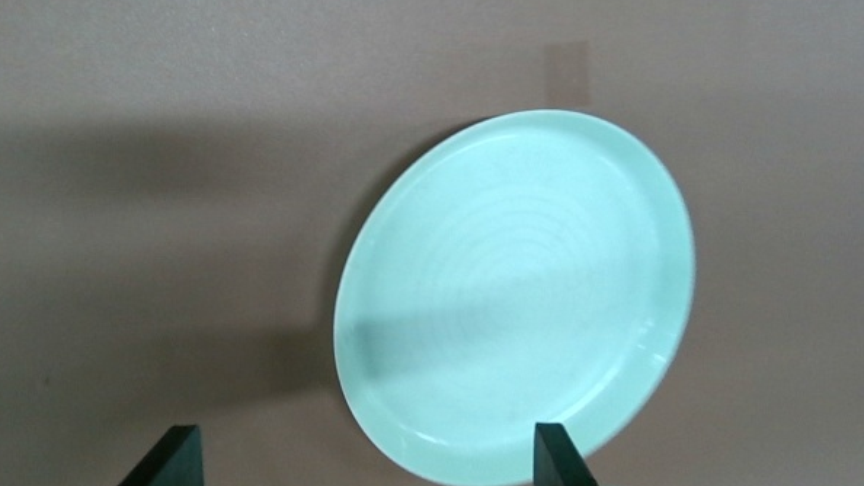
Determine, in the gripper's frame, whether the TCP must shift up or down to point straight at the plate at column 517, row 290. It's up.
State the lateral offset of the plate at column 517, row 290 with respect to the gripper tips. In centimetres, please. Maybe 6.5 centimetres right.
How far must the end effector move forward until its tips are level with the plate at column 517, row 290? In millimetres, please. 110 millimetres along the approach axis.
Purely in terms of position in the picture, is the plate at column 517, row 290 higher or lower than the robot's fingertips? The plate at column 517, row 290 is higher in the picture.
